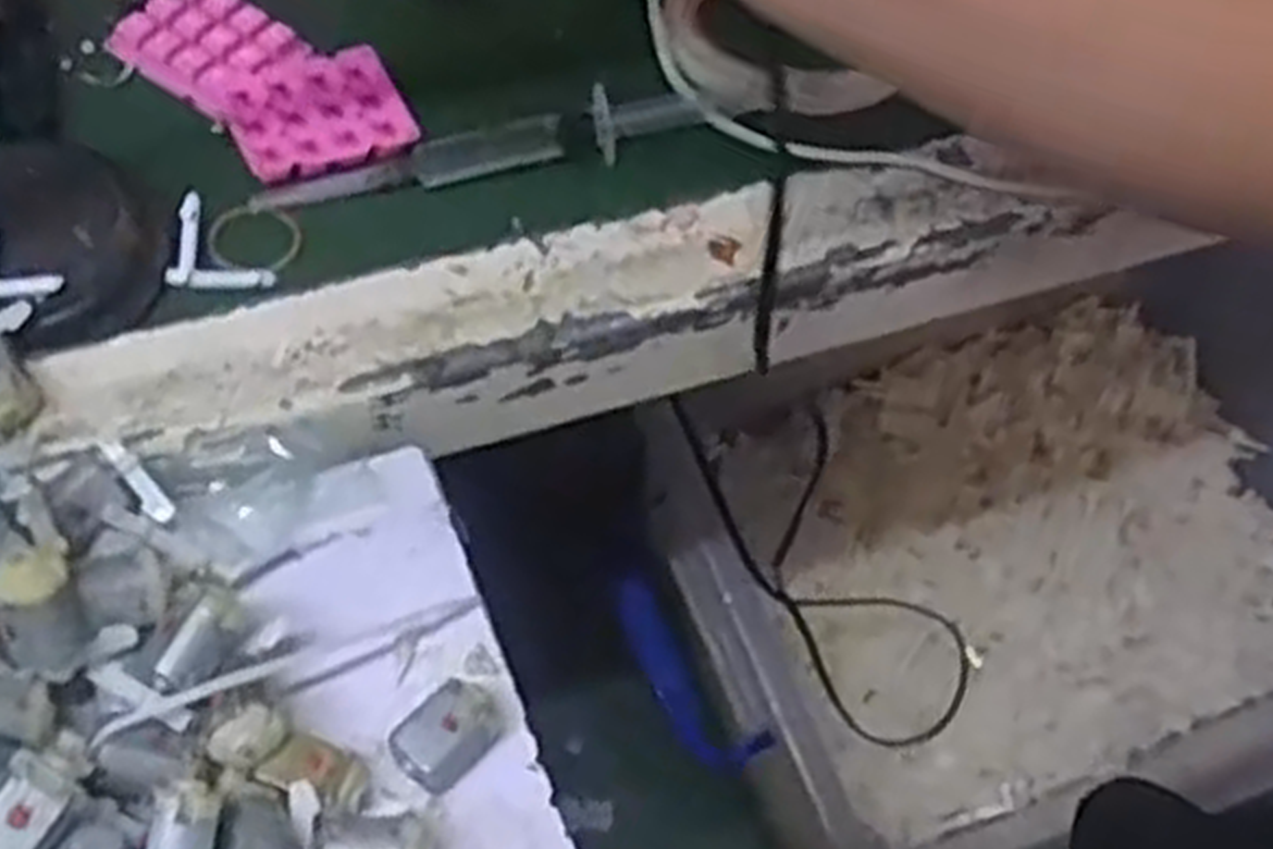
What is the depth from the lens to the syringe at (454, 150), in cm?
48.9
